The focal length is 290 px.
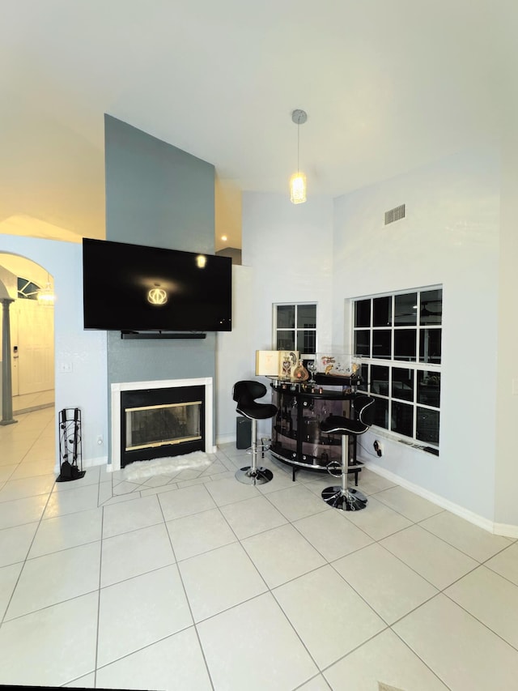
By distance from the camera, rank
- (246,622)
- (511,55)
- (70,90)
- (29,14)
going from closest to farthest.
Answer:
(246,622) < (511,55) < (29,14) < (70,90)

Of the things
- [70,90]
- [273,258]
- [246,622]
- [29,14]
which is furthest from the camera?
[273,258]

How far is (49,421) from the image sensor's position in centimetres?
527

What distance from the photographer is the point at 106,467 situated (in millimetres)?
3322

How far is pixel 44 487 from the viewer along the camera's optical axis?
2.92 meters

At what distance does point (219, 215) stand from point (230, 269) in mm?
2470

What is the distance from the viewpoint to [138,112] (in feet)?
9.89

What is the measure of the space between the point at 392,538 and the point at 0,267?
6465 millimetres

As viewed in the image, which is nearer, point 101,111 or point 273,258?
point 101,111

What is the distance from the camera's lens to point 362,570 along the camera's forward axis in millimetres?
1893

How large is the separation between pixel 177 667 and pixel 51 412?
19.4ft

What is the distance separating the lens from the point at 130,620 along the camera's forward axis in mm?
1550

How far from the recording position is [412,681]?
1.29m

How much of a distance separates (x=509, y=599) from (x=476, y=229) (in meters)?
2.59

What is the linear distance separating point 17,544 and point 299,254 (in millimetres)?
4079

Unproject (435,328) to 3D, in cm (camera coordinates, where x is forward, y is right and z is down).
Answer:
(286, 173, -17)

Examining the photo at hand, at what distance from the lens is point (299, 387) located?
3191mm

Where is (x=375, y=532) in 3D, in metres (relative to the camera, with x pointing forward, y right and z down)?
(2.27, 0.90, 1.46)

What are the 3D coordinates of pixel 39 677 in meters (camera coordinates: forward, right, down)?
(1.29, -0.97, 1.46)

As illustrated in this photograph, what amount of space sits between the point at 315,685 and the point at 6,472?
11.8 feet

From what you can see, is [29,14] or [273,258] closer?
[29,14]

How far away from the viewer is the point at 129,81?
8.69 ft

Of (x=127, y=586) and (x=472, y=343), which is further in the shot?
(x=472, y=343)
